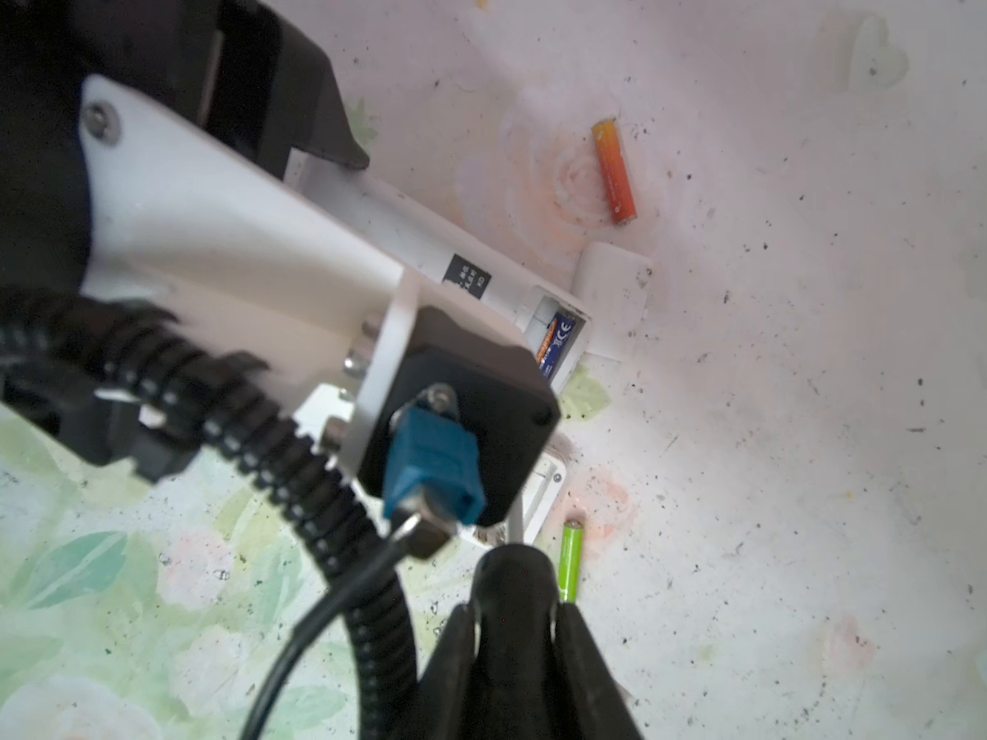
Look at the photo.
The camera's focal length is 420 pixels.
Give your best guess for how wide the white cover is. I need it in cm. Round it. 4 centimeters.
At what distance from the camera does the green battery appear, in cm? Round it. 21 centimeters.
